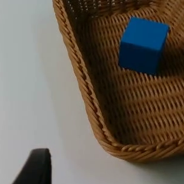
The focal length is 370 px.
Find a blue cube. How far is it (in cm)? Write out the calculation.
Position in the image: (142, 44)
Opposite edges: (134, 70), (149, 20)
Apparent size = √((149 - 134)² + (70 - 20)²) = 52 px
Physical size ≈ 7.0 cm
Distance = focal length · physical size / apparent size = 370 · 7.0 / 52 = 49.8 cm
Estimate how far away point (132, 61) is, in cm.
49.7
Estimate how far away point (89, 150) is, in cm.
44.7
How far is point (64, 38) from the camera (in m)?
0.485
